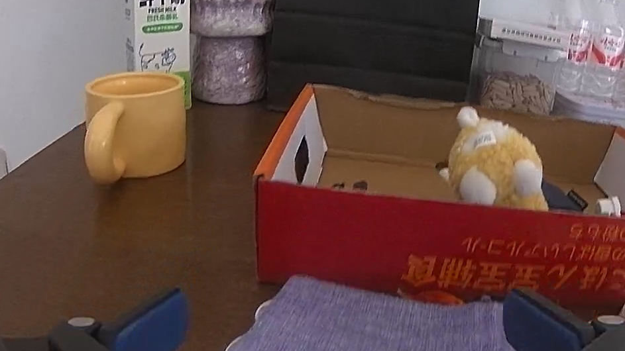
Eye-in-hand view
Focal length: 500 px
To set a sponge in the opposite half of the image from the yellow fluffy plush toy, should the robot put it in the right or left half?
left
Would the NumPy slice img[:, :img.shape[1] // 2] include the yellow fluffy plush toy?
no
